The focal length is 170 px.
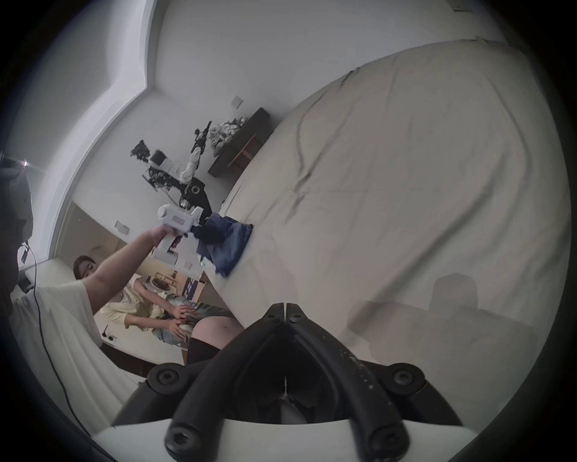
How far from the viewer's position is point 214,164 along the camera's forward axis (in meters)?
1.78

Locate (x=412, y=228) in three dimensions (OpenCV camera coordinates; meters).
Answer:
(0.150, -0.004, 0.172)

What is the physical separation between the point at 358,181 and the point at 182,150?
2401mm

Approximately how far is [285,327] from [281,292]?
0.21 meters

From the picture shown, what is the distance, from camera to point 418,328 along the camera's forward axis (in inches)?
4.59

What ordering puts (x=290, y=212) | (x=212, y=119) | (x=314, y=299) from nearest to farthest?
(x=314, y=299) < (x=290, y=212) < (x=212, y=119)

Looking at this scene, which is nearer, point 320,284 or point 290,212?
point 320,284

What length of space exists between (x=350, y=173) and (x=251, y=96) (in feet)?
5.49

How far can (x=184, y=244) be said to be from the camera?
6.347ft

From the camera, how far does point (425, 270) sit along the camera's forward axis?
13.9 cm

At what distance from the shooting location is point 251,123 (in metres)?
1.41

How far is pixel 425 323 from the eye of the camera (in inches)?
4.45

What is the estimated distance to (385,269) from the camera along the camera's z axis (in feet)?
0.58

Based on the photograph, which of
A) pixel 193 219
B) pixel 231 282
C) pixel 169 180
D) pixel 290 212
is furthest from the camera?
pixel 169 180

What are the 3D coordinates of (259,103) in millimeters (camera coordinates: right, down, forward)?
(-290, -1293, 1392)

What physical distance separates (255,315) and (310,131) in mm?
656

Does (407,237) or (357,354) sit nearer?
(357,354)

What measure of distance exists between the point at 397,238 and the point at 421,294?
0.07 m

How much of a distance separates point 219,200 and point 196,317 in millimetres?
1777

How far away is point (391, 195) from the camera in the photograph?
0.22m

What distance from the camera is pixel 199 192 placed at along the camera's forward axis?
4.826 ft

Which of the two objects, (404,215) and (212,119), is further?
(212,119)

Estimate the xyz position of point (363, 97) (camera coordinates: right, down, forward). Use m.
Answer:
(0.269, -0.482, 0.450)
